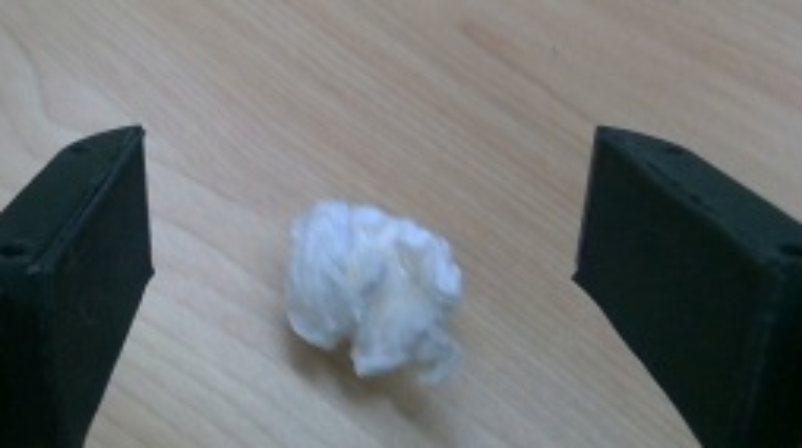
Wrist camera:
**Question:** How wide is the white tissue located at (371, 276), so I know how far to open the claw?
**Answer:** 3.6 cm

